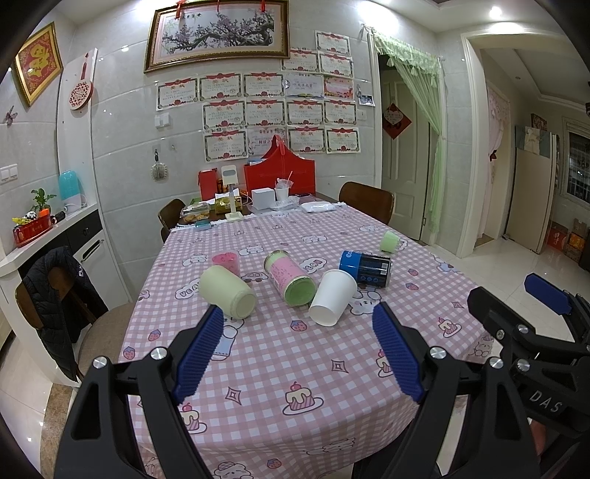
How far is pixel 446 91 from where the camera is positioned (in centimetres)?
153.4

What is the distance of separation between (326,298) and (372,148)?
1.594 m

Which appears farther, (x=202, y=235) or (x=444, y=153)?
(x=444, y=153)

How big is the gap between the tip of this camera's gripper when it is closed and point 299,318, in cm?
29.0

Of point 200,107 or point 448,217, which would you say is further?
point 448,217

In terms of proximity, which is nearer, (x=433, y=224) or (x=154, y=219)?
(x=154, y=219)

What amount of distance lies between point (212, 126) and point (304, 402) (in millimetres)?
1446

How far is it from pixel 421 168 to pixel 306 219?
1897 millimetres

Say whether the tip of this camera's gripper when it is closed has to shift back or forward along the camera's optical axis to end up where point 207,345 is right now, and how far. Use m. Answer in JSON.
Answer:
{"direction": "back", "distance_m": 0.037}

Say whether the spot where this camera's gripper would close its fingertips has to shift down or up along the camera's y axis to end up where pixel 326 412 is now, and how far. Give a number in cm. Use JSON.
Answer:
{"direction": "down", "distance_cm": 17.5}

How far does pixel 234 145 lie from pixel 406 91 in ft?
6.494

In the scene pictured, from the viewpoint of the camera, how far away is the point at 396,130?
2.127 metres

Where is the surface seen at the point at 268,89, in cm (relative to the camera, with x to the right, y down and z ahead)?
(-18.4, -101.6, 120.5)

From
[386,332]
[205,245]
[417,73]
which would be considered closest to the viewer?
[386,332]

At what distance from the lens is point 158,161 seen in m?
1.162

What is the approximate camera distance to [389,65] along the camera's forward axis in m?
1.305

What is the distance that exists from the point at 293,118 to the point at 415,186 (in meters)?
1.608

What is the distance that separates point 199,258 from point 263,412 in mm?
501

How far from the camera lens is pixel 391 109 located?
2.055 metres

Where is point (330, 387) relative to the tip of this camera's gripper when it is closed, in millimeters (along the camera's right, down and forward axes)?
(46, 159, 136)

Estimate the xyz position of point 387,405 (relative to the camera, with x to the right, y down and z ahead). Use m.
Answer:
(0.122, 0.214, 0.232)

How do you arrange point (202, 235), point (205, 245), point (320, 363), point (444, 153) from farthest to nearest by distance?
1. point (444, 153)
2. point (202, 235)
3. point (205, 245)
4. point (320, 363)

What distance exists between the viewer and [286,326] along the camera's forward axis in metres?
0.384

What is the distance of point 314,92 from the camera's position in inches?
51.00

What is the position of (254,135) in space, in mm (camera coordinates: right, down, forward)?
(-273, -706, 1306)

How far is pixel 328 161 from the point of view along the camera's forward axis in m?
1.531

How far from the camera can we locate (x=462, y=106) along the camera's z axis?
4.771 ft
